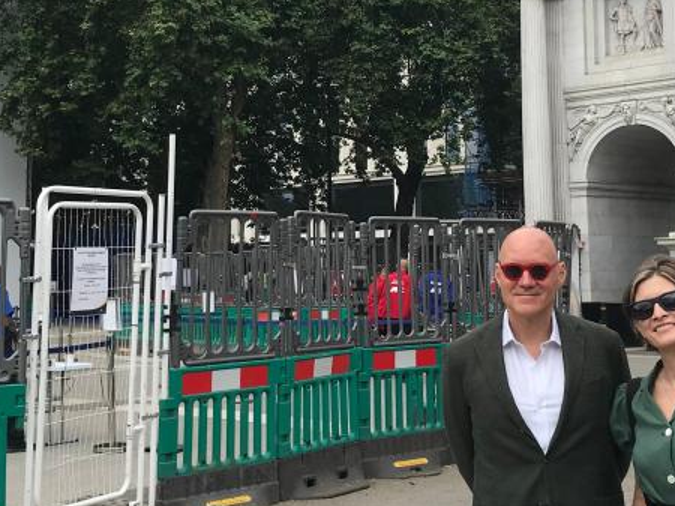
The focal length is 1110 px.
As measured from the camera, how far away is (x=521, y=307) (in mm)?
3272

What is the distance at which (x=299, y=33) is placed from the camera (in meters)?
31.6

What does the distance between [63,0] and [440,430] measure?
22410 mm

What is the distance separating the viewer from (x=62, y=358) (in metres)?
9.57

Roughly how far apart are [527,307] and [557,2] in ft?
86.4

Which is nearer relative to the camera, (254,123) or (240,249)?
(240,249)

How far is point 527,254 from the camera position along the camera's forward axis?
3238 millimetres

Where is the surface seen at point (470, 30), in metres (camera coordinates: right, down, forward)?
(3.88, -6.48, 31.86)

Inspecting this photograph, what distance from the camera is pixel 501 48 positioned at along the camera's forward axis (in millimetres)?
34050

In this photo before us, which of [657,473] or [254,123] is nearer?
[657,473]

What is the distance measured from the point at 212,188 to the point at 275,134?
16.5 feet

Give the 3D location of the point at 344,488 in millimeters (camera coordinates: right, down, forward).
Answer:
(57, 1898, 9213)

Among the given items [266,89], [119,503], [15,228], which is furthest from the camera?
[266,89]

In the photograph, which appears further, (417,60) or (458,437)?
(417,60)

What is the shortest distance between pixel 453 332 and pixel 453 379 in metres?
6.91

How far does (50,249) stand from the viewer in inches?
295

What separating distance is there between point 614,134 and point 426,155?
8129mm

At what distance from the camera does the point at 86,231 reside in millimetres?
8173

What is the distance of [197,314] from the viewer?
848 cm

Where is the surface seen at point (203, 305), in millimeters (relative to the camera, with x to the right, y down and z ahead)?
(-1008, 386, 8415)

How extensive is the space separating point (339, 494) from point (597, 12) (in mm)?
21275

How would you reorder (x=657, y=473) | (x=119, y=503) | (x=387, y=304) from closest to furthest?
(x=657, y=473) → (x=119, y=503) → (x=387, y=304)

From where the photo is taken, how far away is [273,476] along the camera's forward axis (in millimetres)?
8781
